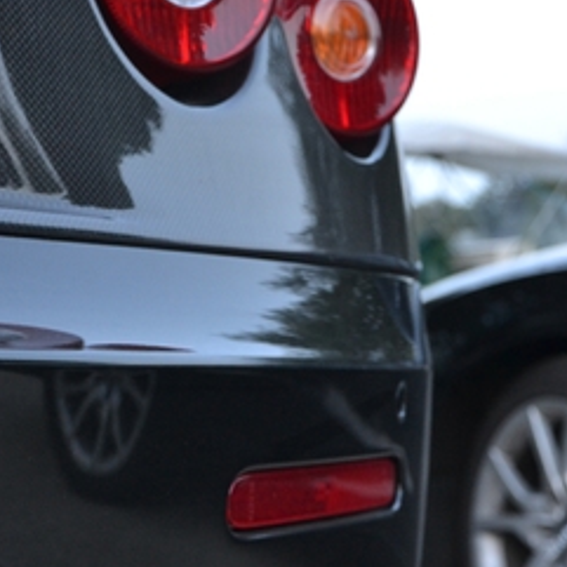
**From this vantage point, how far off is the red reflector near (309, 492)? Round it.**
1.9 metres

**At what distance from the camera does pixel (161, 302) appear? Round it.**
1.8 metres

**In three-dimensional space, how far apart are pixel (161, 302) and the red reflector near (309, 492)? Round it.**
0.2 metres

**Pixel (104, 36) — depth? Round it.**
1.8 metres

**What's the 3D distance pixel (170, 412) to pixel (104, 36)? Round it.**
0.3 metres

